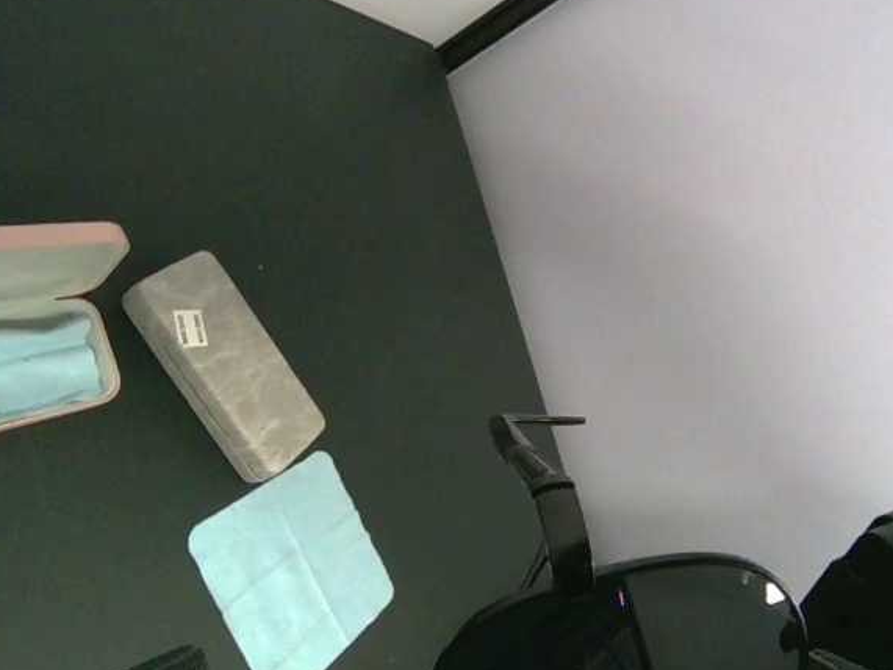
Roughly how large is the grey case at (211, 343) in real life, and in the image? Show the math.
Physical size ~ 15.8 cm
Endpoints: (161, 271), (291, 460)
Size in the image = sqrt((291 - 161)**2 + (460 - 271)**2) = 229 px
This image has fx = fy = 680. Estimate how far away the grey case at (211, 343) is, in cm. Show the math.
Depth = focal length * physical size / size in the image = 680 * 15.8 / 229 = 46.9 cm
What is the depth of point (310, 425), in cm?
50.8
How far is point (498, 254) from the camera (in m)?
0.863
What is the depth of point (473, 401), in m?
0.728
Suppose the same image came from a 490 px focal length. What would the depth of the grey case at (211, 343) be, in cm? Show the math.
Depth = focal length * physical size / size in the image = 490 * 15.8 / 229 = 33.8 cm
